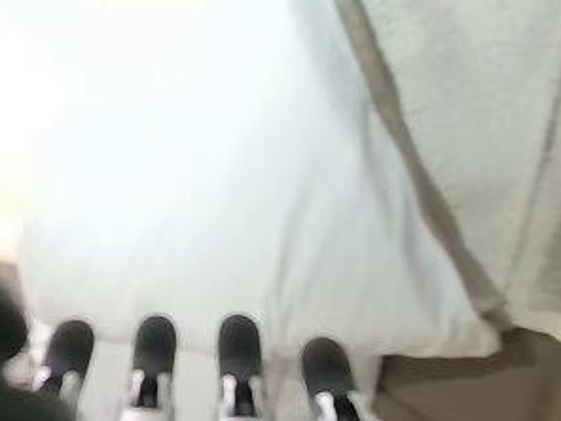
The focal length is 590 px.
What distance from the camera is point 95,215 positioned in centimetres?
93.0

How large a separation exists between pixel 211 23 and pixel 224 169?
22.7 centimetres

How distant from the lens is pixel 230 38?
0.745 metres

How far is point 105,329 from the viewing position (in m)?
0.850

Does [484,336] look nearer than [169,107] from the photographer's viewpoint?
Yes

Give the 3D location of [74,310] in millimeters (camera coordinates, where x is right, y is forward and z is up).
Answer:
(-340, 940, -164)

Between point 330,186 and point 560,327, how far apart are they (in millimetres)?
235

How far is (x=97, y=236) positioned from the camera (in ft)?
2.975

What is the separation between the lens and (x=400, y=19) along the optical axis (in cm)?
67.1

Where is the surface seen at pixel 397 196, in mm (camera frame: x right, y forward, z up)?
(102, 589, 12)

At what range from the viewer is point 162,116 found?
832 mm

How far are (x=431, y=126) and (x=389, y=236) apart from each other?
134 mm

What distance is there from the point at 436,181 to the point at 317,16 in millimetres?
212

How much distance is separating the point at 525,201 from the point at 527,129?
0.221 ft

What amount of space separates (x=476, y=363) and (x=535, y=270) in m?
0.110

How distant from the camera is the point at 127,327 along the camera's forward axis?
798mm

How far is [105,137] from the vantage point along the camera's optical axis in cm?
97.1

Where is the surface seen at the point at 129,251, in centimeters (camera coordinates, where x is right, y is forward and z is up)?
(-21.1, 81.0, -5.6)

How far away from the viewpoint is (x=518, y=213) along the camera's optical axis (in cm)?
61.8
